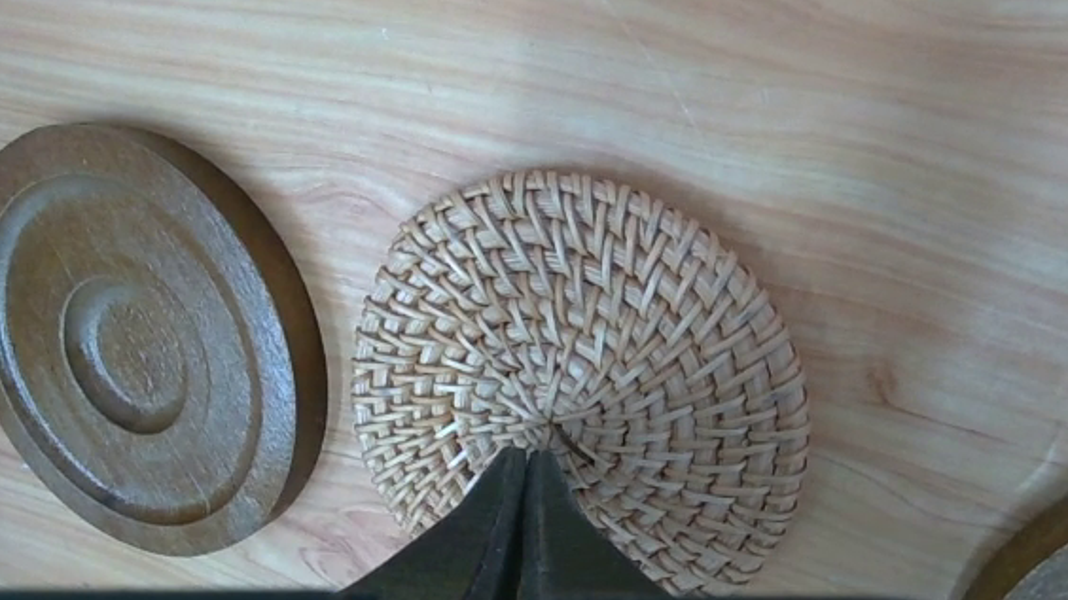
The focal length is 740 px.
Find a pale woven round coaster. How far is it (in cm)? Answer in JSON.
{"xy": [550, 311], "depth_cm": 14.1}
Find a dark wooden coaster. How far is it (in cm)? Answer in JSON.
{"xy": [137, 309], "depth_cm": 18.0}
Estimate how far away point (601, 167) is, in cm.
13.6
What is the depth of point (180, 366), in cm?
18.0
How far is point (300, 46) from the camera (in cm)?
15.0
